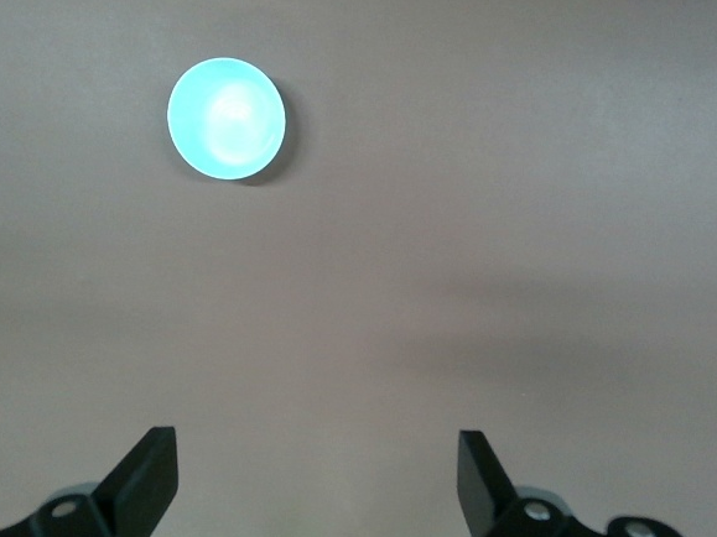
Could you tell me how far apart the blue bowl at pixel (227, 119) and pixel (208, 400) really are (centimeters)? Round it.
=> 34cm
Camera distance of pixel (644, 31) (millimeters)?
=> 511mm
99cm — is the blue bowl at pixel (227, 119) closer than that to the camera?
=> yes
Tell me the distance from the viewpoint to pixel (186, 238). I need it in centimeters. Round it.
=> 55cm
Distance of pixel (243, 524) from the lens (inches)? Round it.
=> 25in
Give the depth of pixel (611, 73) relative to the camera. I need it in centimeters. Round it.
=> 52cm
